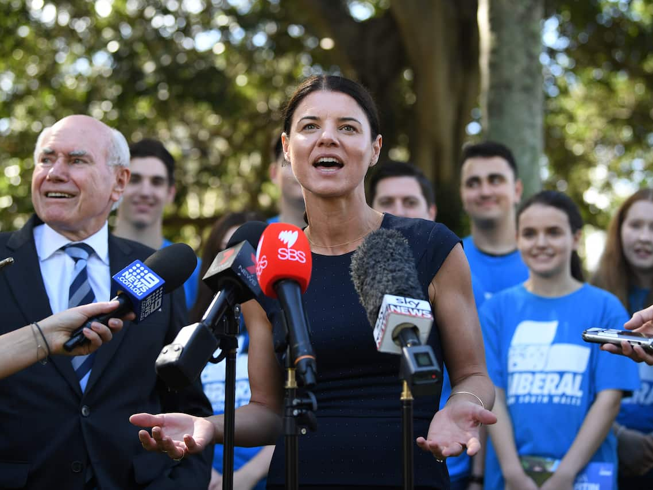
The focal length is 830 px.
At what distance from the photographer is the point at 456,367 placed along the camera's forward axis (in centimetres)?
316

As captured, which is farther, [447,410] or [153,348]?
[153,348]

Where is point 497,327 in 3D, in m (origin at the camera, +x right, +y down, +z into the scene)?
(1.09, 0.53, 5.28)

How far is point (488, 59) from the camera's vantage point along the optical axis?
903 cm

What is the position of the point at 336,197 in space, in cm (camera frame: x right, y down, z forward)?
(4, -19, 332)

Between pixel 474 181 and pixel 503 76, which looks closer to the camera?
pixel 474 181

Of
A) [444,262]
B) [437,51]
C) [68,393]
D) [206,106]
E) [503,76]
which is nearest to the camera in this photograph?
[444,262]

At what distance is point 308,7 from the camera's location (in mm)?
11998

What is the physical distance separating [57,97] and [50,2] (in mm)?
1757

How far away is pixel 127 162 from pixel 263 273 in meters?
2.44

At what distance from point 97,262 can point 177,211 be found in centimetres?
1001

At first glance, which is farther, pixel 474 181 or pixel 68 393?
pixel 474 181

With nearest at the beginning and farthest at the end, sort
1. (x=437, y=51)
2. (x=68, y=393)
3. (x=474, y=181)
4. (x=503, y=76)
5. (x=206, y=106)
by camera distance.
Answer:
(x=68, y=393)
(x=474, y=181)
(x=503, y=76)
(x=437, y=51)
(x=206, y=106)

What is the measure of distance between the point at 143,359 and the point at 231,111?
8907mm

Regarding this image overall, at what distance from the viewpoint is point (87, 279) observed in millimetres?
4117

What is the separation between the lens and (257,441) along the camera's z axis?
322 centimetres

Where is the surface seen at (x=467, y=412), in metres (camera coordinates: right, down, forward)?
(0.43, 0.51, 2.54)

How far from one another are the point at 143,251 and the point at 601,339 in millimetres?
2471

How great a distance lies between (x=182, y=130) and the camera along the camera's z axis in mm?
15107

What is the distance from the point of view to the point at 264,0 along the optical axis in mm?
13244

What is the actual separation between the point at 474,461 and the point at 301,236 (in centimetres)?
321

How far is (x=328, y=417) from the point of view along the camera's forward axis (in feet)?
10.2

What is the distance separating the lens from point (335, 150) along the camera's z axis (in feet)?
10.6
